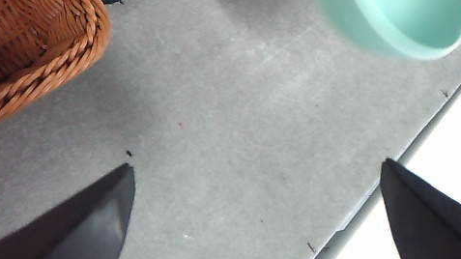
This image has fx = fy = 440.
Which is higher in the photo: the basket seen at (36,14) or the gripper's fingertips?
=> The basket seen at (36,14)
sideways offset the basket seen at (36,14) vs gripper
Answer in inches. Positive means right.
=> -6.2
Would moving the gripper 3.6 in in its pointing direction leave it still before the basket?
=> Yes
